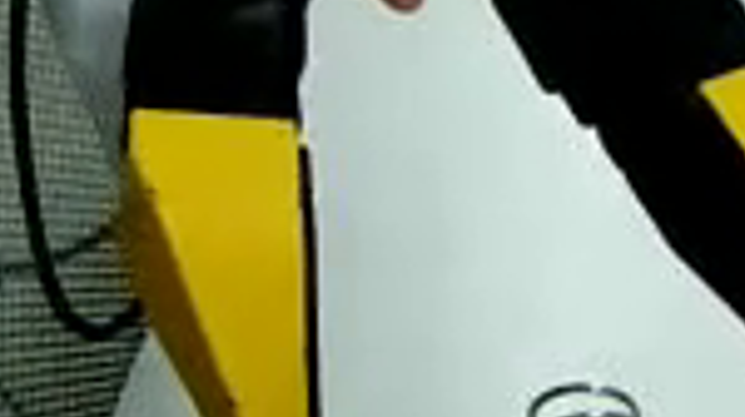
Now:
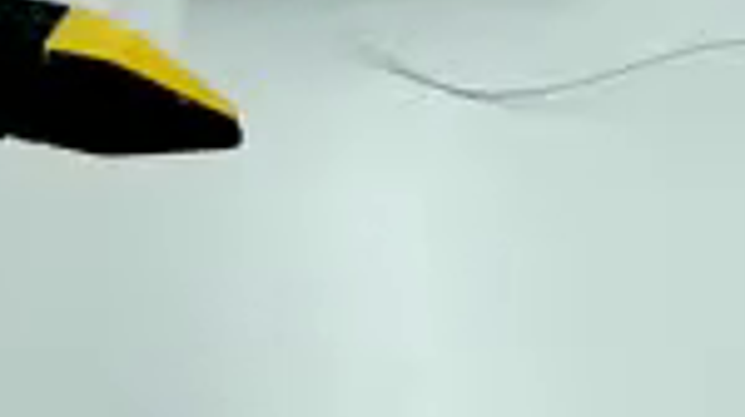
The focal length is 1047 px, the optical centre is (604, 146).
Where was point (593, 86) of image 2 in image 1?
out of view
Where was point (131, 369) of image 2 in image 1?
[547, 141]
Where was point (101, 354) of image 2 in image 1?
[520, 119]
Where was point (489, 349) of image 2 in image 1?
out of view
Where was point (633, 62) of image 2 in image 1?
out of view
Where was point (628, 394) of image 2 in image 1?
out of view
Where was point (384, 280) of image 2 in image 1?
out of view
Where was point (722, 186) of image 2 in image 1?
out of view
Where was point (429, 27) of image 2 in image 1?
out of view
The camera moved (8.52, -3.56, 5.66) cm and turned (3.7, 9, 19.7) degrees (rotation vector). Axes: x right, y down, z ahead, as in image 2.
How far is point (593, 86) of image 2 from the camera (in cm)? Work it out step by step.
Same point in image 1: out of view, so can't triangulate
Depth ≈ 51.2 cm
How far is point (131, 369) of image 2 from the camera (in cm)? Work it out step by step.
Same point in image 1: (547, 141)
Lens distortion: too large to triangulate
Depth ≈ 32.5 cm
